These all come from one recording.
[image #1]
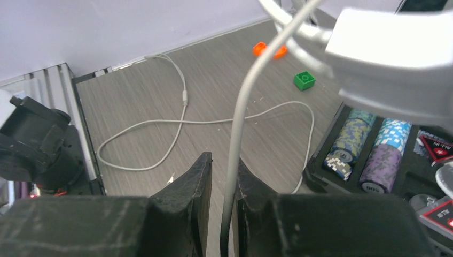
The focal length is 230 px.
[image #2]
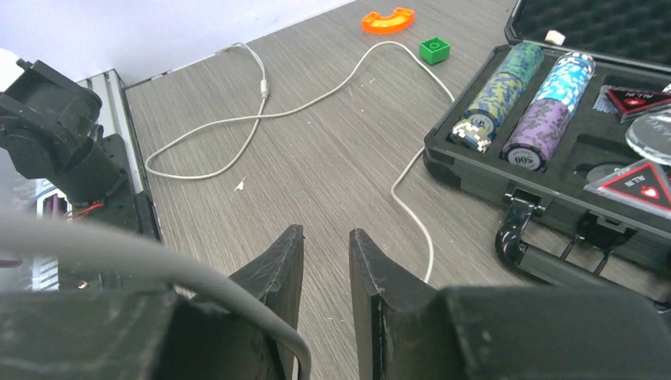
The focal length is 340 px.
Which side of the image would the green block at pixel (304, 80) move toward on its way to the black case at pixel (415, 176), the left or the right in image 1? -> right
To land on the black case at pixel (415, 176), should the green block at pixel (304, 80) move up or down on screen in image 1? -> down
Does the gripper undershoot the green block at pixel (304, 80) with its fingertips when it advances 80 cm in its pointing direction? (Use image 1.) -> no
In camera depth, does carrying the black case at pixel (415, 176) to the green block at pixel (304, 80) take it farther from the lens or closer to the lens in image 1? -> farther
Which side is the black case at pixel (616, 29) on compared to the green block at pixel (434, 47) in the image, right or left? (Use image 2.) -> right
